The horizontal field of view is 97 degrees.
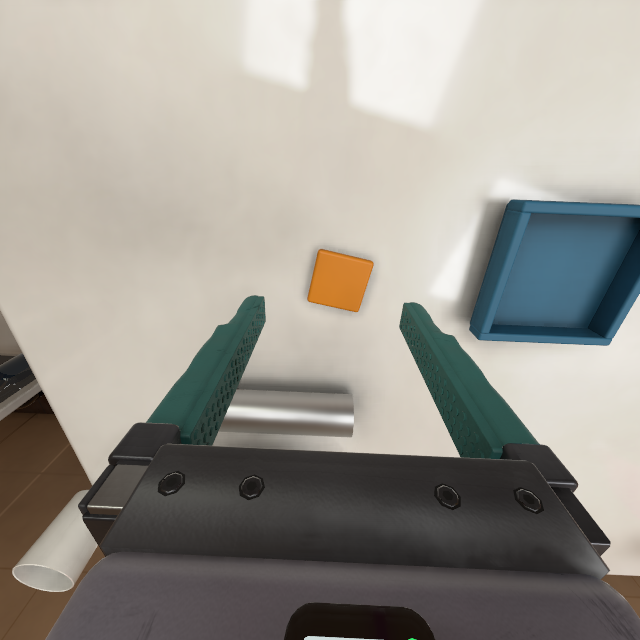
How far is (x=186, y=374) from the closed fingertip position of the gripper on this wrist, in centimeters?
9.2

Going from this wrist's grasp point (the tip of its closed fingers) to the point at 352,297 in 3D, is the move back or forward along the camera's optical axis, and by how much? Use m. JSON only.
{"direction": "forward", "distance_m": 0.087}

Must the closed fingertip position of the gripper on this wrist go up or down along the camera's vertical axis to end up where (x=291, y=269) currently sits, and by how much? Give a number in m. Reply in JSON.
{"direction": "up", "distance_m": 0.041}

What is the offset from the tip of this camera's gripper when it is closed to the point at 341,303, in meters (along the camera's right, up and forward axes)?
(0.012, 0.010, 0.090)

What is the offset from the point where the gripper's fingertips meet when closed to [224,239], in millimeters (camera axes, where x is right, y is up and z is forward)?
(-90, 65, 74)

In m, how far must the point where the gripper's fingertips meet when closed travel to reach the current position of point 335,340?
0.12

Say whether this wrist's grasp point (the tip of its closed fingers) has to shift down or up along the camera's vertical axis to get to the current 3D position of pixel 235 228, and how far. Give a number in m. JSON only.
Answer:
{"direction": "up", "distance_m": 0.073}

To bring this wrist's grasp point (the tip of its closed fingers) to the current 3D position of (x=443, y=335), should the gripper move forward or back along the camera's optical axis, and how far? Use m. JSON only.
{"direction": "back", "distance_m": 0.040}

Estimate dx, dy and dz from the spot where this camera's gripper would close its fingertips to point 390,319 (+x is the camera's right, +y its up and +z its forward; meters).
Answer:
(0.061, -0.004, 0.105)

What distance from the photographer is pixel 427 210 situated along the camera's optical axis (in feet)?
0.75

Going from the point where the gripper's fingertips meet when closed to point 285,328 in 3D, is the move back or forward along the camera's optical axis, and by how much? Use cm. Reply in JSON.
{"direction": "forward", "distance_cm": 11.2}

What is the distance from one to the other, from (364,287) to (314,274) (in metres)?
0.05

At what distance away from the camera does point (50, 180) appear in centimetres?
22.4

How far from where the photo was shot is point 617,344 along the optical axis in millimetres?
280

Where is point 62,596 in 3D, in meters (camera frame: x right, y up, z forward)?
(-0.731, -0.785, 0.795)

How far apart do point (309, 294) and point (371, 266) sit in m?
0.06

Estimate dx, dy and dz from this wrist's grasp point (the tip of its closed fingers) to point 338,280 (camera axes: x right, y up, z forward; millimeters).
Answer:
(8, 30, 80)

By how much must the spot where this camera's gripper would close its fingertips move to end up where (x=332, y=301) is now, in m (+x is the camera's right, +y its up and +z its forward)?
(0.004, 0.012, 0.089)

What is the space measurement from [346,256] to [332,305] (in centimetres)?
4.7

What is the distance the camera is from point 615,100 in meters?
0.19
